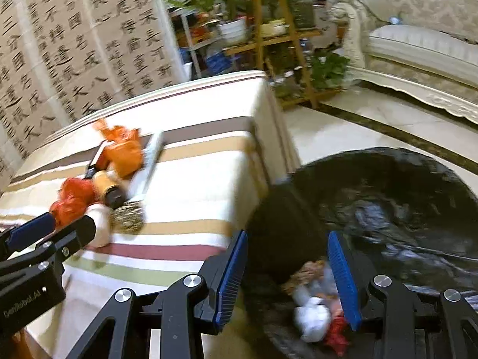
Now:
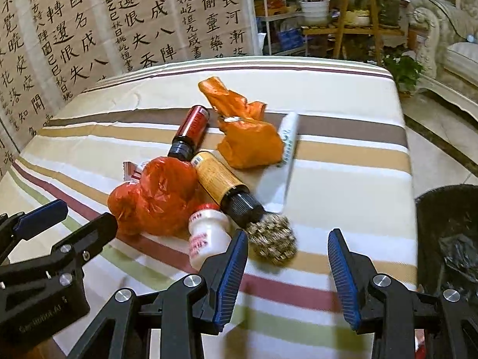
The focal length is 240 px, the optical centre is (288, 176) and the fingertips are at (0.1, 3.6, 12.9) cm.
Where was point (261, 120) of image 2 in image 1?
[130, 140]
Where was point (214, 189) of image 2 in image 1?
[101, 192]
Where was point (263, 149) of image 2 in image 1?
[127, 159]
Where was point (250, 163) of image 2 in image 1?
[124, 172]
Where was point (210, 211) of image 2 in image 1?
[95, 205]
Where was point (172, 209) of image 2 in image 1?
[76, 207]
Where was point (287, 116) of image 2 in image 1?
[155, 133]
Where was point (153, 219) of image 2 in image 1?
[66, 216]
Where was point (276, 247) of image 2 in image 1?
[128, 220]
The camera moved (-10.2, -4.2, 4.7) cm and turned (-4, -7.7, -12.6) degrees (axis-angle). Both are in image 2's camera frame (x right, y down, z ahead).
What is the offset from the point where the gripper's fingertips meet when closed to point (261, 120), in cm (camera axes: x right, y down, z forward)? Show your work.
Same point in image 1: (130, 140)
Lens distortion: too large to triangulate
Depth ≈ 18.7 cm
Right of the camera ≈ -2.2 cm
Down from the camera ≈ -4.5 cm
Offset = (right, down, depth) - fingertips = (-2.2, -4.5, 18.7) - (0.1, 3.6, 12.9) = (-2.3, -8.1, 5.8) cm
Would the fingertips close on that exact spot? no
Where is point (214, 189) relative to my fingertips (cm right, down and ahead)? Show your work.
Same point in image 1: (101, 192)
Lens distortion: too large to triangulate
Depth ≈ 15.1 cm
Right of the camera ≈ -4.8 cm
Down from the camera ≈ 0.9 cm
Offset = (right, down, depth) - fingertips = (-4.8, 0.9, 15.1) - (0.1, 3.6, 12.9) = (-4.9, -2.7, 2.2) cm
Would the fingertips close on that exact spot? no
